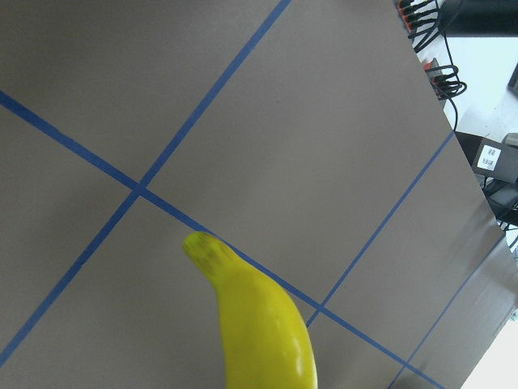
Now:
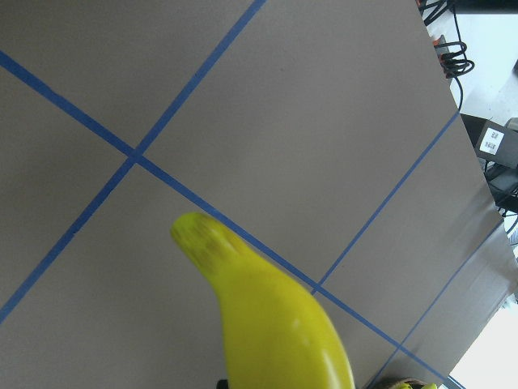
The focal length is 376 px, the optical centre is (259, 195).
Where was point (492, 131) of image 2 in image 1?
[489, 148]
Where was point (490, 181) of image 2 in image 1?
[489, 197]
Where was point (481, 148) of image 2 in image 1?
[479, 165]
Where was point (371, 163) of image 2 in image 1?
[368, 185]
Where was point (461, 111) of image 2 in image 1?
[457, 129]
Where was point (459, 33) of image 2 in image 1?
[450, 56]
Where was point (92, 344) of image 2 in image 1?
[100, 372]
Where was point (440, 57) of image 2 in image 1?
[433, 79]
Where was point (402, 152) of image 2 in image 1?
[399, 174]
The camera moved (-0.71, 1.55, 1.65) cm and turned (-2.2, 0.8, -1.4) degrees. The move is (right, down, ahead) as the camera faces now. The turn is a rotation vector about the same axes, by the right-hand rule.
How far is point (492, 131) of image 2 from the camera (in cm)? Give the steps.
Match in image 1: (489, 148)
Lens distortion: small
With the camera's turn undone = (489, 148) rotated by (2.2, -0.8, 1.4) degrees = (484, 139)
Shift in x = 484 - 492 = -8 px, too small to triangulate
Depth ≈ 82.1 cm
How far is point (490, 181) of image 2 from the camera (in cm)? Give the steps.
Match in image 1: (489, 197)
Lens distortion: small
With the camera's turn undone = (489, 197) rotated by (2.2, -0.8, 1.4) degrees = (482, 188)
Shift in x = 482 - 490 = -8 px, too small to triangulate
Depth ≈ 95.9 cm
